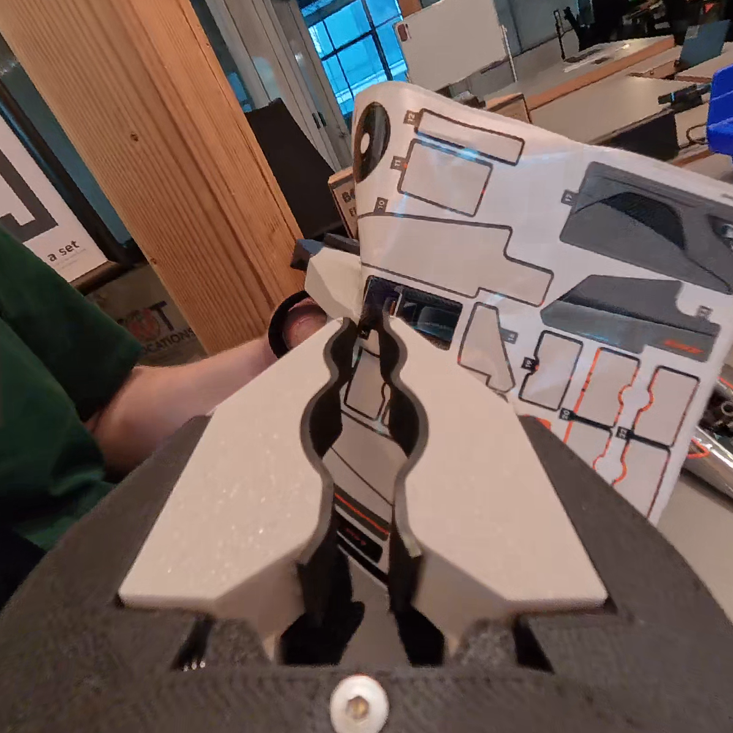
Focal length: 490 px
Question: depth of the dark sticker at pixel (419, 308)
Answer: 15.3 centimeters

Question: Between the spot at (576, 74) and the spot at (678, 319), which is nearer the lens?
Answer: The spot at (678, 319)

Question: Estimate the real-world distance between the dark sticker at pixel (419, 308) and the spot at (576, 74).
Answer: 196.3 centimeters

Question: What's the camera's distance to the spot at (462, 440)?
Answer: 8.9 centimeters

